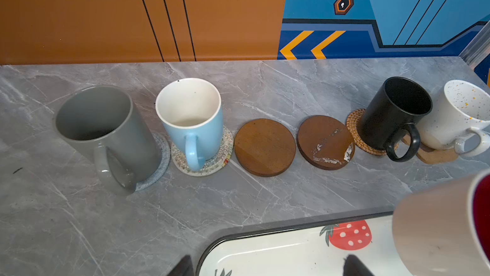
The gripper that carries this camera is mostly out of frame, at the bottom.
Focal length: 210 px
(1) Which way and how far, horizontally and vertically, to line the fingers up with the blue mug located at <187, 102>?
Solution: Left by 119 millimetres, up by 1 millimetre
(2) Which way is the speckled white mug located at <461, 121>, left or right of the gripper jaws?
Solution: Right
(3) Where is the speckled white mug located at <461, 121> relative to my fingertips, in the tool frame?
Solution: Right by 316 millimetres, down by 32 millimetres, forward by 261 millimetres
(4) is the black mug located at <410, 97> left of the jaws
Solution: No
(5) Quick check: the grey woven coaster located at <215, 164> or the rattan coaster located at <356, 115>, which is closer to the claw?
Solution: The grey woven coaster
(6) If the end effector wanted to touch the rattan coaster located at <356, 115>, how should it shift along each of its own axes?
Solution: Right by 187 millimetres, down by 57 millimetres, forward by 362 millimetres
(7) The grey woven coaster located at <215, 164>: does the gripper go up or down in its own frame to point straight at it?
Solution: Down
